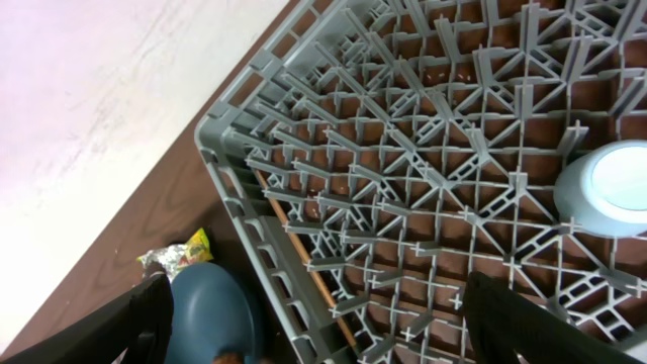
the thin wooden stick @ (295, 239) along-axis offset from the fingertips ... 0.300 meters
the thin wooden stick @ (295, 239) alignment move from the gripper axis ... left: 0.036 meters and down: 0.186 meters
